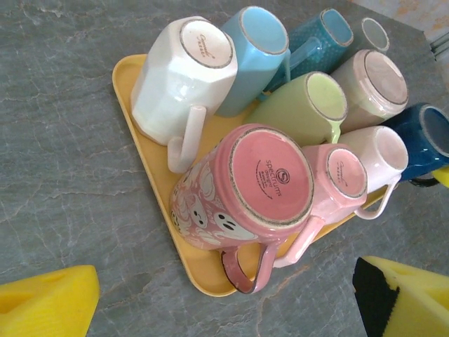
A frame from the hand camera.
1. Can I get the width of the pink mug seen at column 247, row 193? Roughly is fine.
I'd say 0.08 m.
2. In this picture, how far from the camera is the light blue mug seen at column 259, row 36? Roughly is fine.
That's 0.26 m.
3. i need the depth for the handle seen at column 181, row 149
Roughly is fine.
Approximately 0.26 m.
